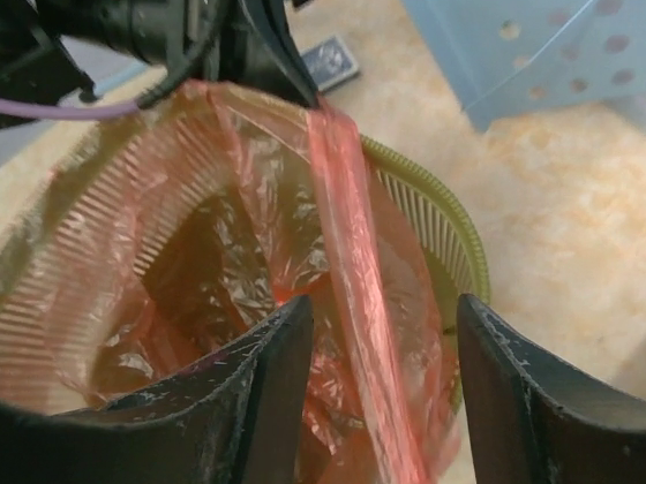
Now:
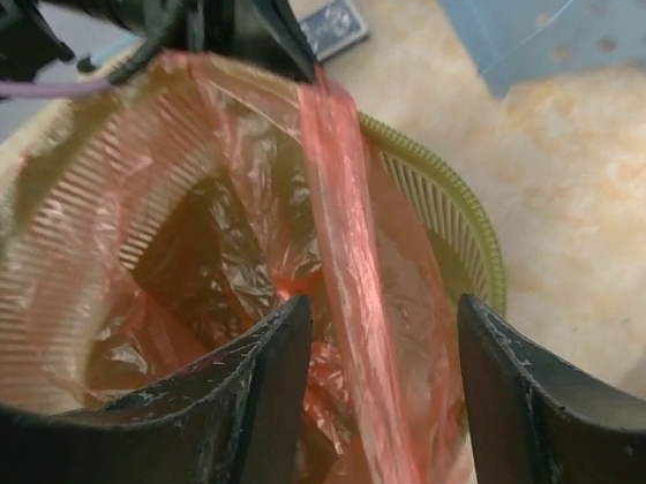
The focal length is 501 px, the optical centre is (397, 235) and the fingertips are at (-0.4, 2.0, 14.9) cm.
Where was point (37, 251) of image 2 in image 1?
[59, 259]
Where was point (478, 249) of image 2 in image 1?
[467, 265]
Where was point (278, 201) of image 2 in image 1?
[282, 215]
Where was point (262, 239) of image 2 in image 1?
[267, 249]
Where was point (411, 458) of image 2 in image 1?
[409, 430]
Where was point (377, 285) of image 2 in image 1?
[378, 280]
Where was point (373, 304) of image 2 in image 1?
[374, 296]
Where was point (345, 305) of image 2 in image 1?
[350, 298]
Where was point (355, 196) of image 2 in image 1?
[358, 204]
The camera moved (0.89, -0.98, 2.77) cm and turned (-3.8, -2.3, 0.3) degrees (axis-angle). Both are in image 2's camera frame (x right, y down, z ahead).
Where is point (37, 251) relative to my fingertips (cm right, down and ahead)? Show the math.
Match in image 1: (59, 259)
Lens distortion: small
Corrected for the turn = (59, 259) rotated by (3.8, 2.3, -0.3) degrees = (88, 227)
Shift in x = 88 − 37 = 51 px
Pixels from centre = 88 − 397 = -309 px
Depth = (focal length × move right − pixels from centre × move ahead) / shift = (501 × 0.89 − (-309) × 2.77) / 51 = (445.89 − (-855.93)) / 51 = 1301.82 / 51 = 25.5 cm
Right of the camera ≈ -18.6 cm
Down from the camera ≈ 0.9 cm
From the fingertips = (right, down, depth) − fingertips = (-18.6, 0.9, 25.5) − (-0.4, 2.0, 14.9) = (-18.2, -1.1, 10.6) cm
Would the fingertips close on that exact spot? no
